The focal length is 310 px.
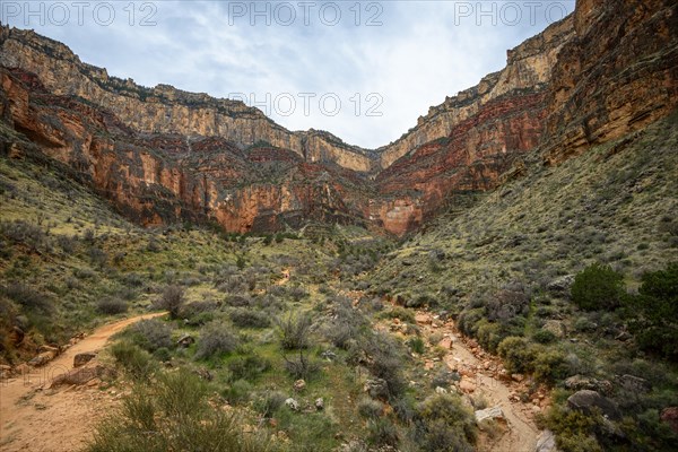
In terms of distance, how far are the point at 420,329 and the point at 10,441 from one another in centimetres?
1170

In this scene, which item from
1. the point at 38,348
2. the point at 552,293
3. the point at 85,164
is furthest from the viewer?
the point at 85,164

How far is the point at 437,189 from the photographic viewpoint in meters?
78.4

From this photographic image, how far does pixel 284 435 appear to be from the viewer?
5.07m

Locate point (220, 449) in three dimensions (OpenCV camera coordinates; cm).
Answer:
(-121, 229, 320)

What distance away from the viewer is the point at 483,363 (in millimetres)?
9414

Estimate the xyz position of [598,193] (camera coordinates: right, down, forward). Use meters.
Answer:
(15.93, -1.98, 19.14)

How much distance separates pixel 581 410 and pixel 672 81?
27687mm

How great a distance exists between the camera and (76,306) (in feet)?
38.2

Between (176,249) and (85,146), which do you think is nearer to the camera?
(176,249)

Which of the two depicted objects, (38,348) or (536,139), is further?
(536,139)

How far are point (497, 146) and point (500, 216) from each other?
4324 centimetres

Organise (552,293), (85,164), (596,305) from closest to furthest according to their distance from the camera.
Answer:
(596,305), (552,293), (85,164)

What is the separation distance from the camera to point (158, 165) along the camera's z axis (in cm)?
5797

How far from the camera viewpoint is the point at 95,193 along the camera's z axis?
37469 millimetres

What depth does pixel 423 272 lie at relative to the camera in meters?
21.8

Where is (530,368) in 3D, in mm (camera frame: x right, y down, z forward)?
(4932, 3681, 8023)

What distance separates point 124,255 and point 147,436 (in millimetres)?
20144

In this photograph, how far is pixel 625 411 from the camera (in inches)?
220

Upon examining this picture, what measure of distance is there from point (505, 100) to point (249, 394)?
85821mm

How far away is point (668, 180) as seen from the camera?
15.3 meters

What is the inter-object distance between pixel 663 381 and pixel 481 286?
8.44m

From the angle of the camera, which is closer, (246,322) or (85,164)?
(246,322)
